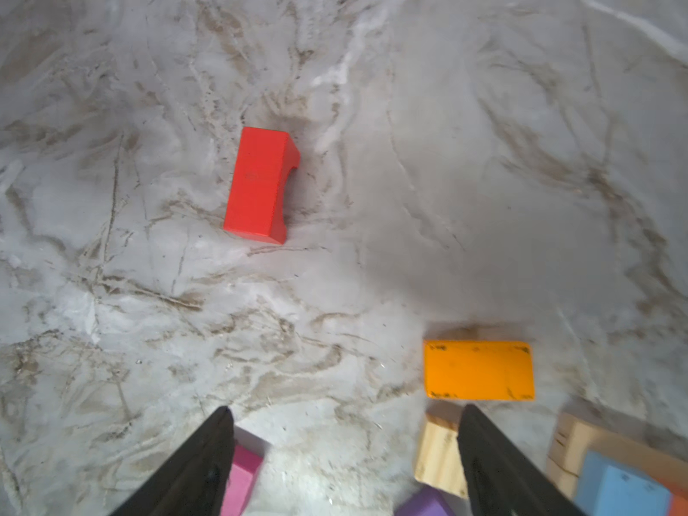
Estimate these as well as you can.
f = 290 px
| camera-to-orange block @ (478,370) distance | 6.4 inches |
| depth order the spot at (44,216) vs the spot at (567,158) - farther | the spot at (44,216) |
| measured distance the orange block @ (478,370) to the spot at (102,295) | 10.0 inches |
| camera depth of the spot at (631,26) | 7.3 inches |
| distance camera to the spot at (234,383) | 7.5 inches |
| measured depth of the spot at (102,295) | 8.2 inches |
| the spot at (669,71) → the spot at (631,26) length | 1.4 inches |
